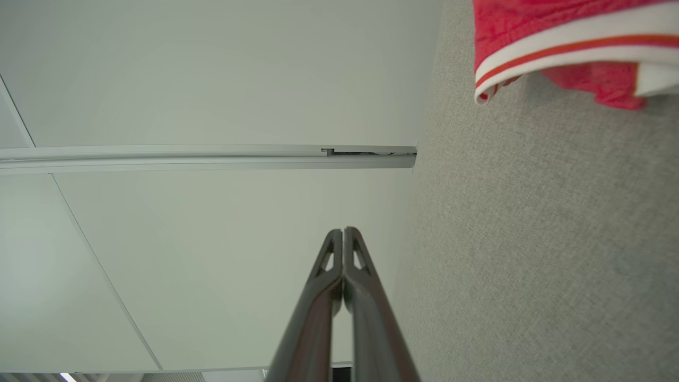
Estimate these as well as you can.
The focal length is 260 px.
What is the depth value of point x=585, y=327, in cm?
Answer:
13 centimetres.
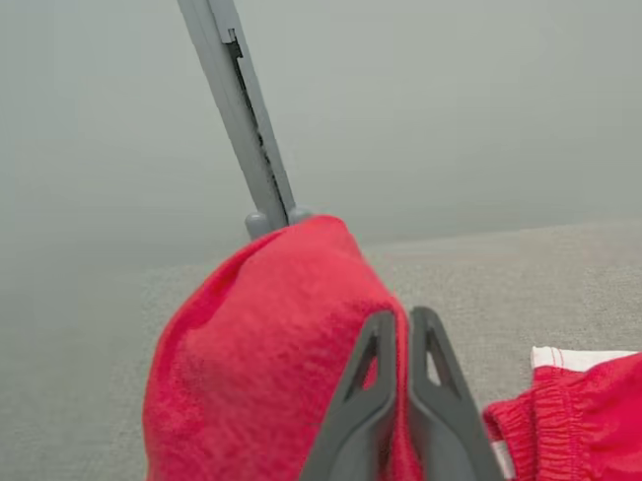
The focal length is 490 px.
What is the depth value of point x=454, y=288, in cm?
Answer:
35 centimetres.
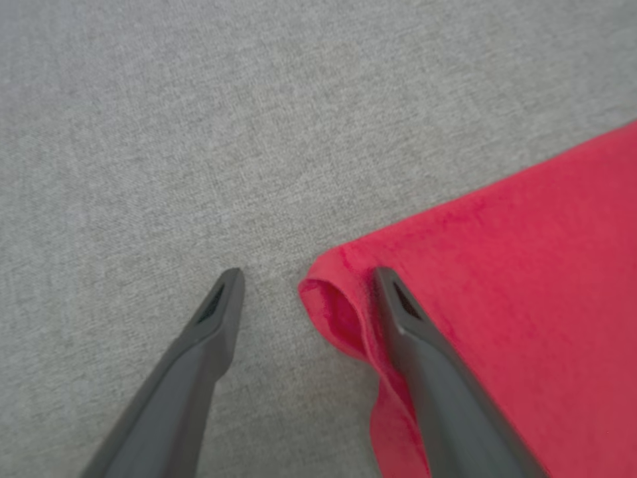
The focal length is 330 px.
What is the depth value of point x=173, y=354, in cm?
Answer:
7 centimetres.
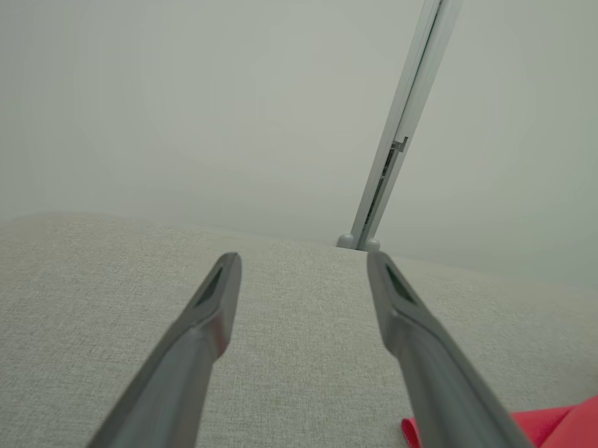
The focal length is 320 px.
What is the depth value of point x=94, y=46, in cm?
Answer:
56 centimetres.
